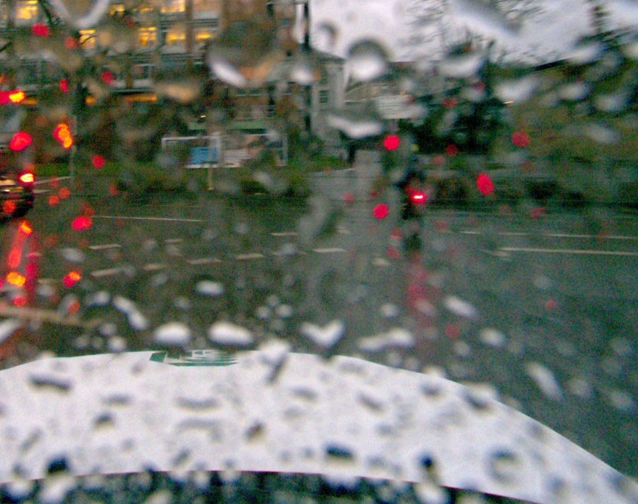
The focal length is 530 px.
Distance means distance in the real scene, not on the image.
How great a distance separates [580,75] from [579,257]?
10.4m

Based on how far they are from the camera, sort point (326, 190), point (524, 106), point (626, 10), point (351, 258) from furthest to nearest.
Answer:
point (524, 106) → point (326, 190) → point (626, 10) → point (351, 258)

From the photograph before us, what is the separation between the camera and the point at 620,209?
57.6 ft

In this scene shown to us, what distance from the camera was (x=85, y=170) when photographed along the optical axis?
2818cm

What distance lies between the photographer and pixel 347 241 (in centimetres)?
970

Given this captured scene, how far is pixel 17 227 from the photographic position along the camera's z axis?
10.7 metres

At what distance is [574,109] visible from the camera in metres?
17.8

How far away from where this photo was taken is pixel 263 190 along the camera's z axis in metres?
18.8

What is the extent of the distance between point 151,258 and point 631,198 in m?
15.1

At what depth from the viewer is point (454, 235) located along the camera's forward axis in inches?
411

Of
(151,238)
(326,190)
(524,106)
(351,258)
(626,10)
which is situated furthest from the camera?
(524,106)

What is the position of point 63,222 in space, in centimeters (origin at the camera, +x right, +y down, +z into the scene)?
(-588, -55, 1129)

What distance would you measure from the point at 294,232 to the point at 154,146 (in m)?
31.7

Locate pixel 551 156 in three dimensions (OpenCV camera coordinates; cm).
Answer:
(1370, -609, 3655)

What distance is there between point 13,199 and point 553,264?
1015 cm

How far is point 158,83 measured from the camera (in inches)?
2084

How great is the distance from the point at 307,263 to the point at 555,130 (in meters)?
34.3

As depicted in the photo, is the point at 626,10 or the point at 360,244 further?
the point at 626,10

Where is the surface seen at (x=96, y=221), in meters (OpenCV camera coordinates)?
(-5.23, -0.62, 11.71)

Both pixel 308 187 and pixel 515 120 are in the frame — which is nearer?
pixel 308 187

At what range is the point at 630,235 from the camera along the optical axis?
1123 cm

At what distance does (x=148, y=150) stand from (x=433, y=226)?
33.9 metres

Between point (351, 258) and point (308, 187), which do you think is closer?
point (351, 258)
